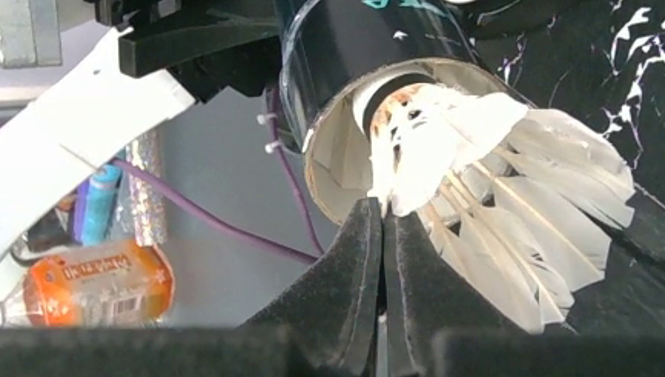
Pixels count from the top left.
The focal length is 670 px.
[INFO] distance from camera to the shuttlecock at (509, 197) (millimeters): 170
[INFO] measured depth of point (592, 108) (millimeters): 366
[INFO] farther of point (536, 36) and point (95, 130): point (95, 130)
